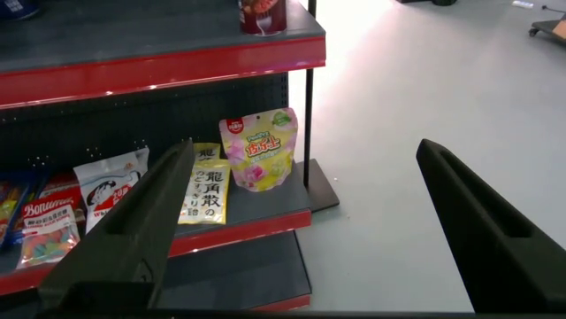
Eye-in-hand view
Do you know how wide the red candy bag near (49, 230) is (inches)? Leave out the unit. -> 4.4
